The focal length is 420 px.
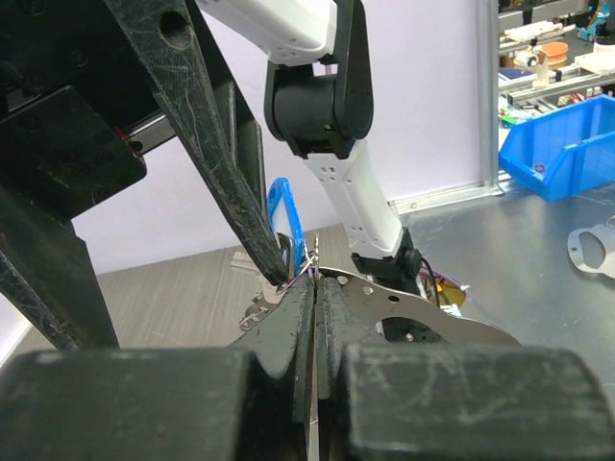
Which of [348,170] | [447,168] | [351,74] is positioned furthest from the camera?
[447,168]

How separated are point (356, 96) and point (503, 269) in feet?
1.440

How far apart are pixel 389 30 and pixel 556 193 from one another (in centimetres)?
43.4

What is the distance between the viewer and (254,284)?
0.805m

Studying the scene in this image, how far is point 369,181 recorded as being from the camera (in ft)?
1.528

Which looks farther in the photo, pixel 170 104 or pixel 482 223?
pixel 482 223

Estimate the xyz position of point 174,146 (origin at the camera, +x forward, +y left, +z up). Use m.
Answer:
(0.841, 0.266, 0.169)

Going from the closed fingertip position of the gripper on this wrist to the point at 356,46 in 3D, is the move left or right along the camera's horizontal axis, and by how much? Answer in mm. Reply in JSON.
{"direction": "right", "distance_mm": 43}

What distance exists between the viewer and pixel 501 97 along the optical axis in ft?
4.067

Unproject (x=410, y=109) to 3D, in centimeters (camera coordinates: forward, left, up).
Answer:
(80.4, -20.2, 23.7)

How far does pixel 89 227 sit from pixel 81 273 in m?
0.894

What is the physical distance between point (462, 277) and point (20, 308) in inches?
25.93

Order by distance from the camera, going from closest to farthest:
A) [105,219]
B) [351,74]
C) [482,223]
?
[351,74] < [482,223] < [105,219]

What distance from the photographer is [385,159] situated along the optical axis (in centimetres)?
86.5

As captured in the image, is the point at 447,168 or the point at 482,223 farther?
the point at 447,168

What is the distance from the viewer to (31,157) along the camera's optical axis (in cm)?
14.5

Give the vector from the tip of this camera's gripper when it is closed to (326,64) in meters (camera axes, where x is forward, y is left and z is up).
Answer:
(0.236, -0.016, 0.173)

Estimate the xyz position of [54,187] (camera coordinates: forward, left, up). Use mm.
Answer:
(157, 94, 16)

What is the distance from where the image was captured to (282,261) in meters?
0.134

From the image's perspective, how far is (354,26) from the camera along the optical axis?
367 millimetres

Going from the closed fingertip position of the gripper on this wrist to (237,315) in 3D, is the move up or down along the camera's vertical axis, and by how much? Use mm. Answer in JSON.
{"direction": "down", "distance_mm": 133}

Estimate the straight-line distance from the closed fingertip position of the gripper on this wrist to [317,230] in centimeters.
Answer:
76.9

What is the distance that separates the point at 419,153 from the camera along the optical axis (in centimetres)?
85.4

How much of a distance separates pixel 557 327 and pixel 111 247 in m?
0.905

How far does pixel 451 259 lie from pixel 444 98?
0.315 m

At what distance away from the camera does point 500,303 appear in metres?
0.613

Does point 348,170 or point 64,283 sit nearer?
point 64,283
